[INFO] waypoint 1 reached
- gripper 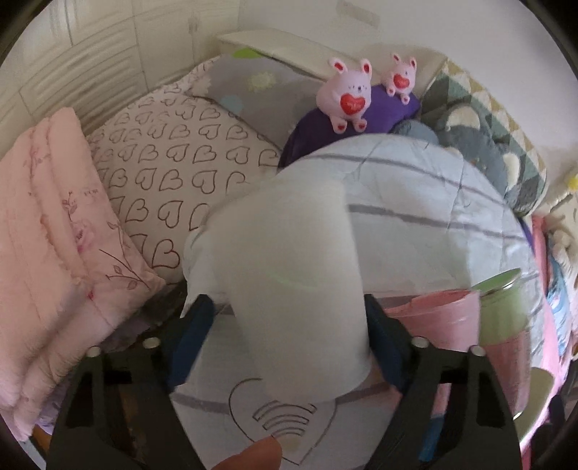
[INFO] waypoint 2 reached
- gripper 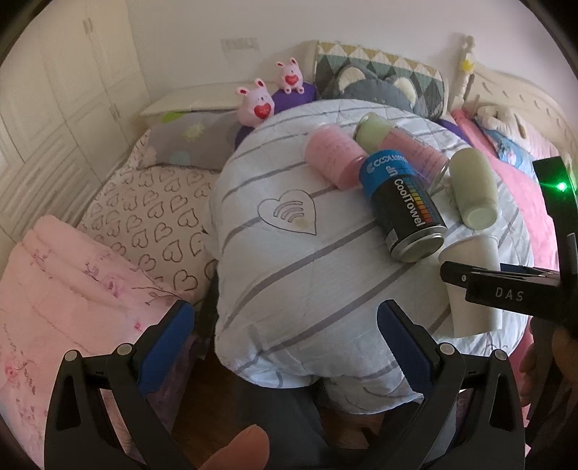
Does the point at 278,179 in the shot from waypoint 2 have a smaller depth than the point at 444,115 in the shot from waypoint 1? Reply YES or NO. YES
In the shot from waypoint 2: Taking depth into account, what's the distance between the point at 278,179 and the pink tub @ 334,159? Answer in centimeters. roughly 7.6 centimeters
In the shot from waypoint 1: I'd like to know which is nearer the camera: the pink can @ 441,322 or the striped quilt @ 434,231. the pink can
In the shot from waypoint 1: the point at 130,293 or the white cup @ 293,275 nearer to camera the white cup @ 293,275
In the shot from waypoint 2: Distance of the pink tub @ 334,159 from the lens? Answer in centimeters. roughly 23.5 centimeters
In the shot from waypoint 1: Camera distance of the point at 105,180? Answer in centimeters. roughly 60.4 centimeters
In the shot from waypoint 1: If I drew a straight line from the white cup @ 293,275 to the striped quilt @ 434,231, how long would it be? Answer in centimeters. roughly 15.8 centimeters
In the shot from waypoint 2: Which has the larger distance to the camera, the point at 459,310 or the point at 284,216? the point at 284,216
